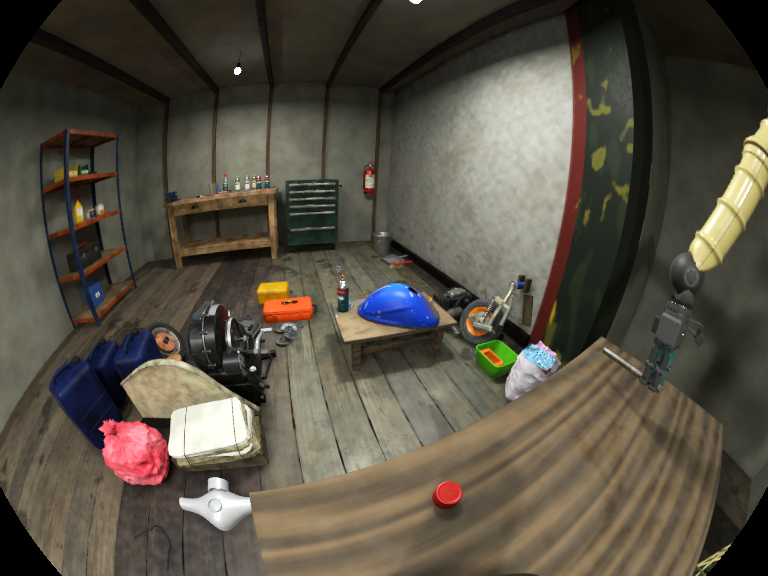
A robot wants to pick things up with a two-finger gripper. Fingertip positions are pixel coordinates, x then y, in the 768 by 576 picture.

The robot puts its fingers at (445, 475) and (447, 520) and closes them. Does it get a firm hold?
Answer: Yes

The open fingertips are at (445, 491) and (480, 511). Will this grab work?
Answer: No

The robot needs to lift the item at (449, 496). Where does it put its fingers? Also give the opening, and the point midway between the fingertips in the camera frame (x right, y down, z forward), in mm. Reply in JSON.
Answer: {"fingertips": [[428, 487], [464, 507]], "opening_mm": 60, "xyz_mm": [86, 289, 271]}

